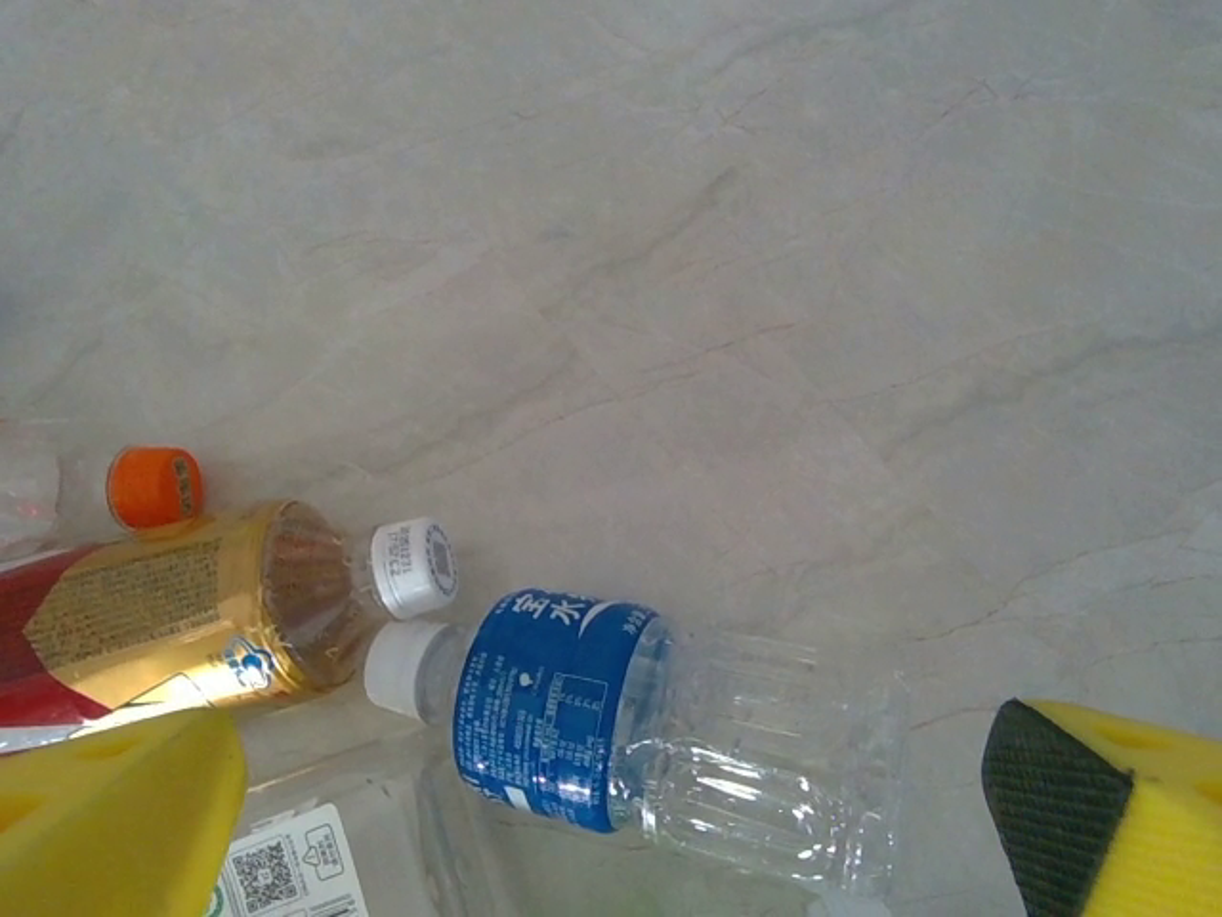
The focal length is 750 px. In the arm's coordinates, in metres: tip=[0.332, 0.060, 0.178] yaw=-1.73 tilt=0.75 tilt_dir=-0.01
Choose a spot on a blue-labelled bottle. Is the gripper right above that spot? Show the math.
Blue-labelled bottle: pixel (596, 715)
Spot straight below the gripper: (672, 710)
Gap right in the image ~ -0.019 m
Gap up in the image ~ -0.001 m
Image right, in the arm's axes = (cos(yaw), sin(yaw)) = (cos(-1.73), sin(-1.73)) = (-0.159, -0.987)
Image up, in the arm's axes = (-sin(yaw), cos(yaw)) = (0.987, -0.159)
Move = gap right * image right + gap up * image up = -0.019 * (-0.159, -0.987) + (-0.001) * (0.987, -0.159) = (0.002, 0.019) m
Target = tip + move = (0.332, 0.060) + (0.002, 0.019) = (0.334, 0.079) m
Length of the move = sqrt(0.002**2 + 0.019**2) = 0.019 m
Lined up (within 0.02 m)? 0.019 < 0.02, so yes
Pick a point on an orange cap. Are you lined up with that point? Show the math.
Orange cap: pixel (155, 482)
Spot straight below the gripper: (672, 710)
Gap right in the image ~ -0.187 m
Gap up in the image ~ 0.078 m
Image right, in the arm's axes = (cos(yaw), sin(yaw)) = (cos(-1.73), sin(-1.73)) = (-0.159, -0.987)
Image up, in the arm's axes = (-sin(yaw), cos(yaw)) = (0.987, -0.159)
Move = gap right * image right + gap up * image up = -0.187 * (-0.159, -0.987) + 0.078 * (0.987, -0.159) = (0.107, 0.172) m
Target = tip + move = (0.332, 0.060) + (0.107, 0.172) = (0.439, 0.232) m
Length of the move = sqrt(0.107**2 + 0.172**2) = 0.203 m
Lined up (within 0.02 m)? 0.203 >= 0.02, so no
